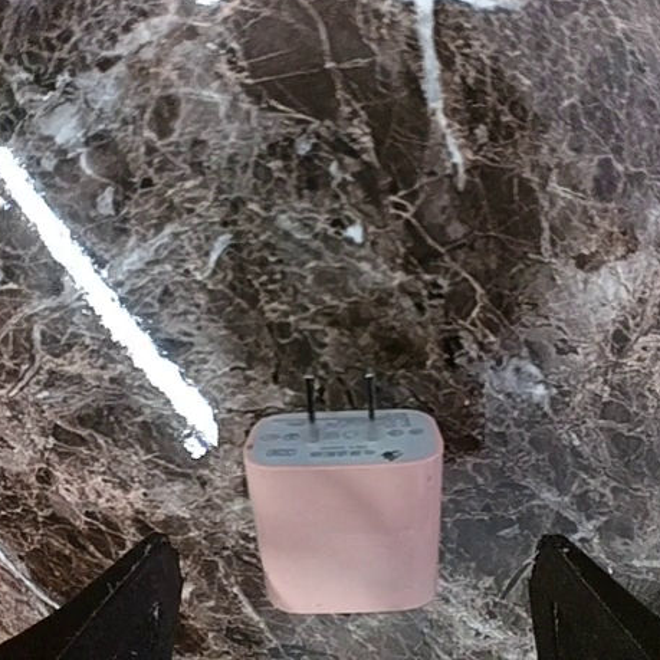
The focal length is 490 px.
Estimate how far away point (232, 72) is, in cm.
9.9
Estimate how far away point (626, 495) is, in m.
0.13
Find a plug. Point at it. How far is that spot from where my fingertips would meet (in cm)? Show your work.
Where the fingertips would meet: at (357, 565), depth ≈ 9.4 cm
Plug: at (345, 483), depth ≈ 9.3 cm
Forward = object depth - fingertip depth = 9.3 - 9.4 = -0.1 cm
Right of the fingertips ≈ -0.2 cm
Down from the fingertips ≈ -1.9 cm
Straight-line distance = √(forward² + right² + down²) = √((-0.1)² + (-0.2)² + (-1.9)²) = 1.9 cm
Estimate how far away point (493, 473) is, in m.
0.12
